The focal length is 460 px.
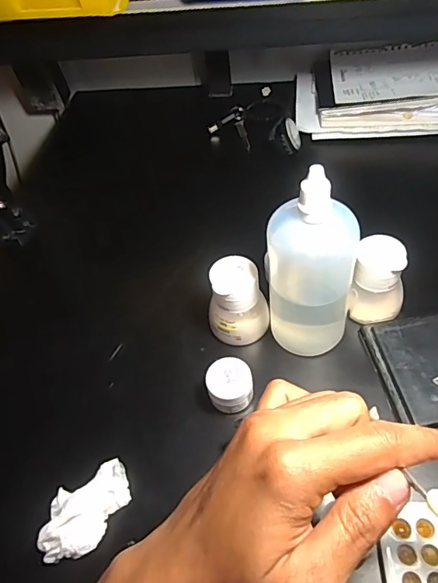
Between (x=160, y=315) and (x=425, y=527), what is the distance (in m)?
0.252

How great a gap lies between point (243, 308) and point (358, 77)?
0.381 m

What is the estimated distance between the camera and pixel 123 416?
0.356 m

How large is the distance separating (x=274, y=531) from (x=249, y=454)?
31mm

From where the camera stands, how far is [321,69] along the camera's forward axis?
59.5cm

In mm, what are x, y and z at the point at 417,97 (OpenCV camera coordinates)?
(227, -222, 510)

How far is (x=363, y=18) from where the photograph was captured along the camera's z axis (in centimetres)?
58.6

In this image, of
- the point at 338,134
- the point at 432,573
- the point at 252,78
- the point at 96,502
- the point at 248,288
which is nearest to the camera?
the point at 432,573

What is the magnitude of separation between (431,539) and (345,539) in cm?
12.6

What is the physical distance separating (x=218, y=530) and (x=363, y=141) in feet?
1.574

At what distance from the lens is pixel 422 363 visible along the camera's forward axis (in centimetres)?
33.5

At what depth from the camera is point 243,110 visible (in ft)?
1.899

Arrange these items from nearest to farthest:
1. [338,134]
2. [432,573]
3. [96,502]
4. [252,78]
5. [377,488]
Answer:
[377,488], [432,573], [96,502], [338,134], [252,78]

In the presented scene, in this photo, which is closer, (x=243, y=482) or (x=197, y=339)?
(x=243, y=482)

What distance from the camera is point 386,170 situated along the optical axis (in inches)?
22.03

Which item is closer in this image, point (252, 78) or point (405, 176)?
point (405, 176)

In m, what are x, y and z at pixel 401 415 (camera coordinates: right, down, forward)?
(0.129, 0.087, 0.321)

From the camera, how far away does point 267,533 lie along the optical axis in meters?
0.183

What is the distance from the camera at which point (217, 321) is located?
1.207 feet

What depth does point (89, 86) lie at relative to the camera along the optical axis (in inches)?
27.08

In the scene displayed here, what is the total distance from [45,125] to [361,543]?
73.1cm

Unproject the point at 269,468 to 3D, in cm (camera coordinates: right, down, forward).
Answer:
(2.1, 7.3, 19.0)

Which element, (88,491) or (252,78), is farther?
(252,78)
